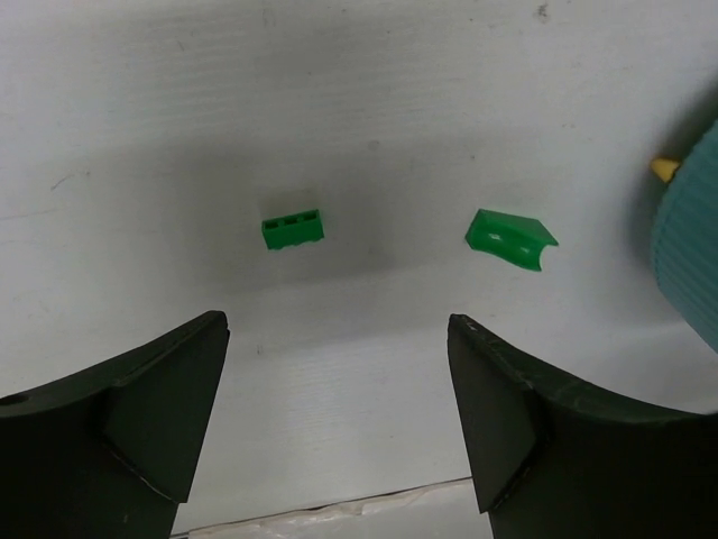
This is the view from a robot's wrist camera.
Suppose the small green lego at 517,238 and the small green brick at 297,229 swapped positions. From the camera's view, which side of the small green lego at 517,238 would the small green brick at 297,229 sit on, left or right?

Right

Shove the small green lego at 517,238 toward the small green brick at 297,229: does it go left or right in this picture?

Left

